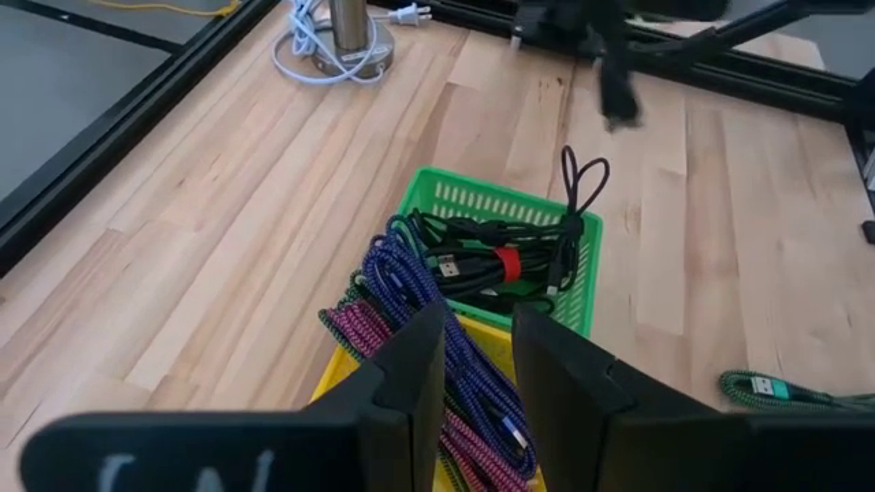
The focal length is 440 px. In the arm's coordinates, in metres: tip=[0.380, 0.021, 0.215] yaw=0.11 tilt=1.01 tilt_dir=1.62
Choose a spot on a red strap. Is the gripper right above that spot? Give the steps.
Red strap: pixel (509, 254)
Going straight down, the gripper lands at: (425, 486)
Error right in the image ≈ 0.055 m
Error up in the image ≈ 0.149 m
Image right, in the arm's axes = (cos(yaw), sin(yaw)) = (cos(0.11), sin(0.11)) = (0.994, 0.110)
Image up, in the arm's axes = (-sin(yaw), cos(yaw)) = (-0.110, 0.994)
Move = error right * image right + error up * image up = 0.055 * (0.994, 0.110) + 0.149 * (-0.110, 0.994) = (0.038, 0.154) m
Goal = tip + move = (0.380, 0.021) + (0.038, 0.154) = (0.418, 0.175) m
Distance to move = sqrt(0.038^2 + 0.154^2) = 0.159 m
Lined up (within 0.02 m)? 0.159 >= 0.02, so no
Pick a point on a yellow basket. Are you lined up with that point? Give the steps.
Yellow basket: pixel (494, 339)
Going straight down, the gripper lands at: (425, 486)
Error right in the image ≈ 0.039 m
Error up in the image ≈ 0.078 m
Image right, in the arm's axes = (cos(yaw), sin(yaw)) = (cos(0.11), sin(0.11)) = (0.994, 0.110)
Image up, in the arm's axes = (-sin(yaw), cos(yaw)) = (-0.110, 0.994)
Move = error right * image right + error up * image up = 0.039 * (0.994, 0.110) + 0.078 * (-0.110, 0.994) = (0.030, 0.082) m
Goal = tip + move = (0.380, 0.021) + (0.030, 0.082) = (0.410, 0.103) m
Distance to move = sqrt(0.030^2 + 0.082^2) = 0.087 m
Lined up (within 0.02 m)? 0.087 >= 0.02, so no
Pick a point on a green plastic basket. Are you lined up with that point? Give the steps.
Green plastic basket: pixel (451, 196)
Going straight down, the gripper lands at: (425, 486)
Error right in the image ≈ 0.013 m
Error up in the image ≈ 0.208 m
Image right, in the arm's axes = (cos(yaw), sin(yaw)) = (cos(0.11), sin(0.11)) = (0.994, 0.110)
Image up, in the arm's axes = (-sin(yaw), cos(yaw)) = (-0.110, 0.994)
Move = error right * image right + error up * image up = 0.013 * (0.994, 0.110) + 0.208 * (-0.110, 0.994) = (-0.010, 0.208) m
Goal = tip + move = (0.380, 0.021) + (-0.010, 0.208) = (0.370, 0.229) m
Distance to move = sqrt((-0.010)^2 + 0.208^2) = 0.208 m
Lined up (within 0.02 m)? 0.208 >= 0.02, so no
